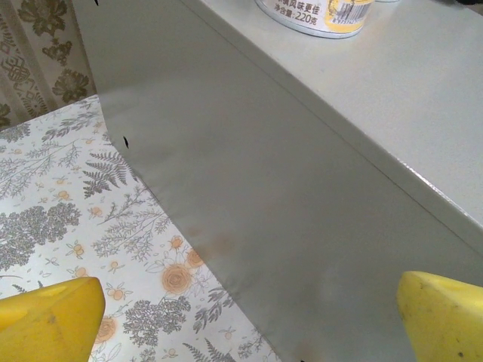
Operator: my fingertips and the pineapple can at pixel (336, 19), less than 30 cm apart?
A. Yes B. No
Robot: A. Yes
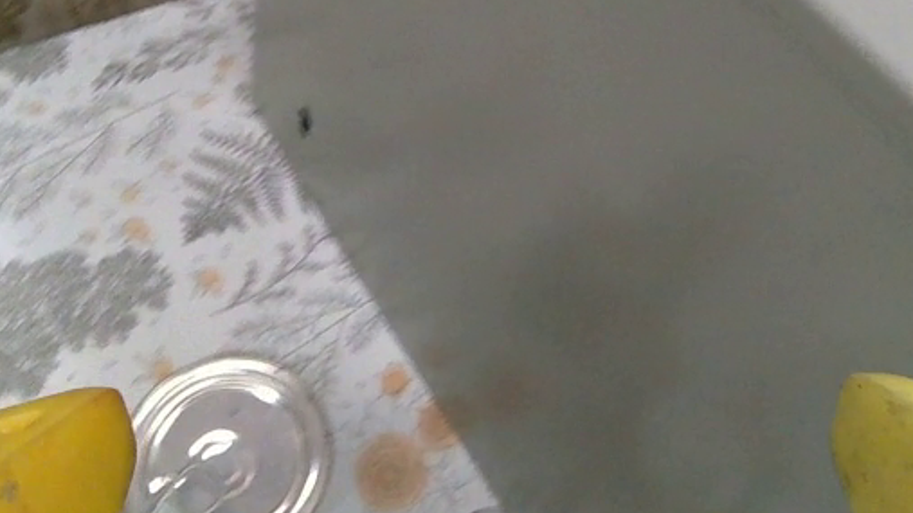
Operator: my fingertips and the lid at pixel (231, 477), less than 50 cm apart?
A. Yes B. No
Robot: A. Yes
